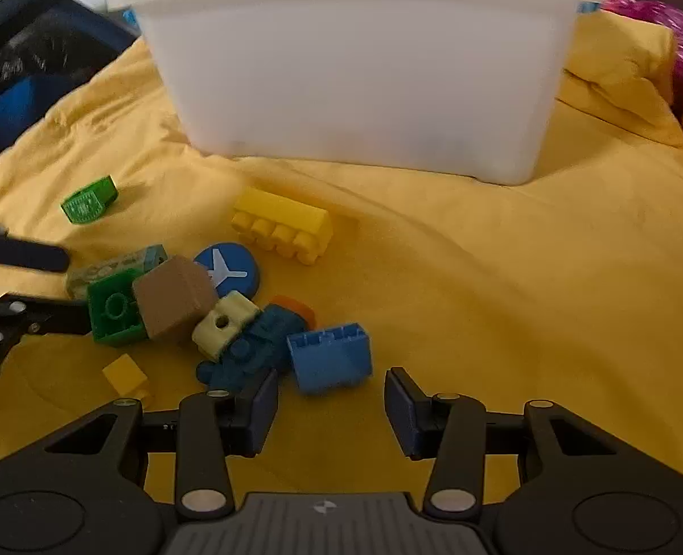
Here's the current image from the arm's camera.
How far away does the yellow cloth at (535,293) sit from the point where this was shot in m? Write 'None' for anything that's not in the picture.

0.194 m

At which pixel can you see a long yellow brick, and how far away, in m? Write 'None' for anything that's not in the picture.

(282,225), 0.212 m

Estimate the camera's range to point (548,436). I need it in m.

0.073 m

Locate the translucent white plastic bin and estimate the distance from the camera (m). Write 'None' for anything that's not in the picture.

(365,65), 0.202 m

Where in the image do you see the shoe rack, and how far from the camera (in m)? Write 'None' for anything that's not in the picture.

None

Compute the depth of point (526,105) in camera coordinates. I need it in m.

0.198 m

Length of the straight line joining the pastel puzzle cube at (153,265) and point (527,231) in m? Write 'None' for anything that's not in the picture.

None

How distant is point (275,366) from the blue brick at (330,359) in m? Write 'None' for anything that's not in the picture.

0.024 m

